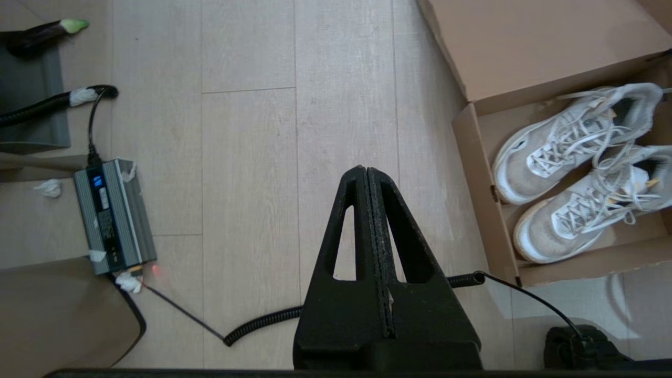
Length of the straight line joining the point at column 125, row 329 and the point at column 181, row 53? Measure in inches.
23.1 in
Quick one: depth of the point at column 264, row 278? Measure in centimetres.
69.7 cm
